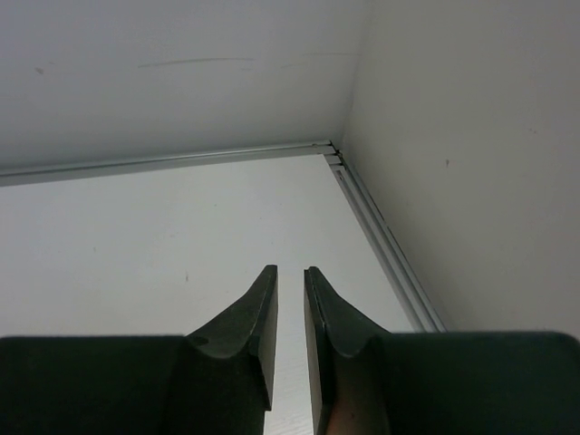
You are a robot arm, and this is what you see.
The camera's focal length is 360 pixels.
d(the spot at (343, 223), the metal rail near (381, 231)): 78 mm.
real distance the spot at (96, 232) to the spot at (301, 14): 450 mm.
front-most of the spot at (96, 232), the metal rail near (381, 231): The spot at (96, 232).
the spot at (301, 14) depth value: 553 mm.
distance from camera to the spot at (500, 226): 406 mm.
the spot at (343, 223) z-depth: 575 mm.
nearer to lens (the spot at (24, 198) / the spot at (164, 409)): The spot at (164, 409).
